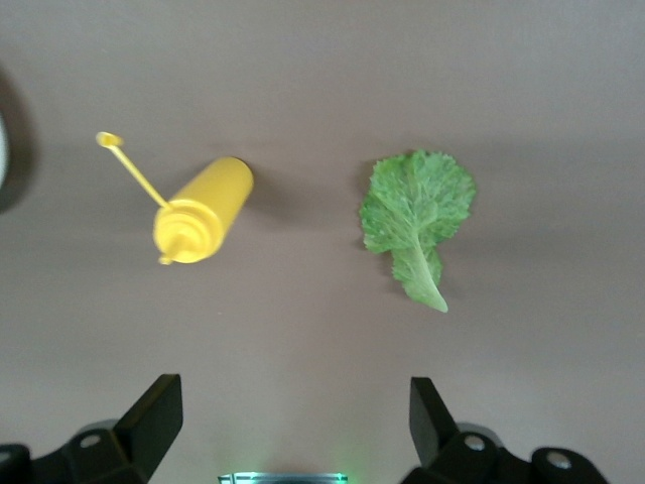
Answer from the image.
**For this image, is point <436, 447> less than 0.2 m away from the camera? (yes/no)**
yes

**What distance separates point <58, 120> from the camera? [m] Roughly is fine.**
It's roughly 0.38 m from the lens.

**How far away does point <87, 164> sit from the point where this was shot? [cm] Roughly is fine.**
Approximately 39 cm.

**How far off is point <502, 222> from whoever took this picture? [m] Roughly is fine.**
Estimated at 0.42 m.

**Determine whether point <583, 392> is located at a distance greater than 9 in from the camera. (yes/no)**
yes

